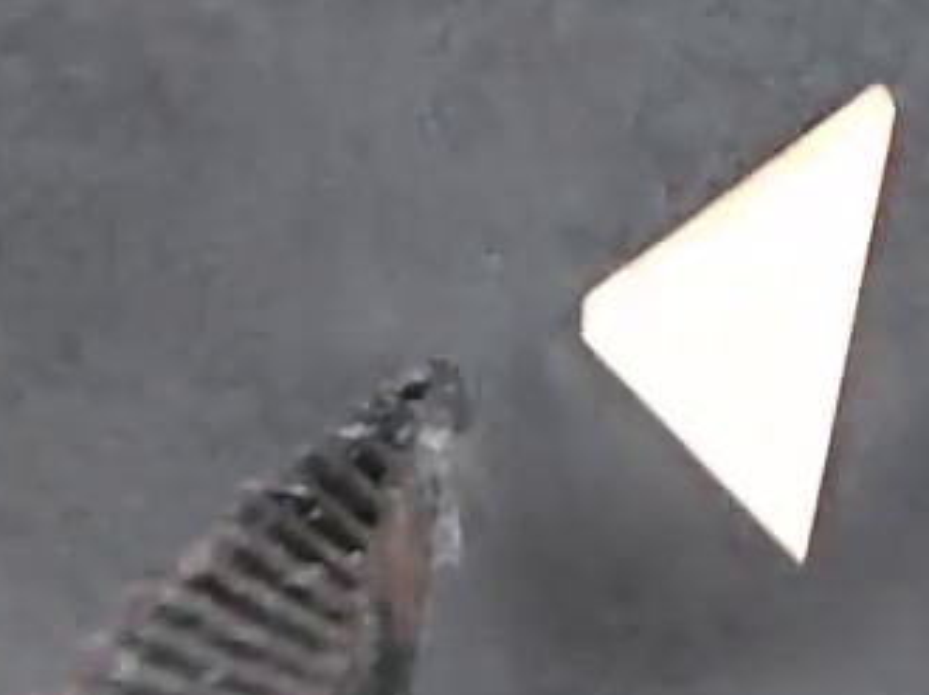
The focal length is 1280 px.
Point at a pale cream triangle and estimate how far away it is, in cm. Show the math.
Position in the image: (755, 305)
Edge pixels: (610, 275), (853, 326)
Apparent size = √((853 − 610)² + (326 − 275)²) = 248 px
Physical size ≈ 2.7 cm
Distance = focal length × physical size / apparent size = 1280 × 2.7 / 248 = 13.9 cm
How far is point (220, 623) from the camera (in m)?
0.092
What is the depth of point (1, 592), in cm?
15.9
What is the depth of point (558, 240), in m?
0.133
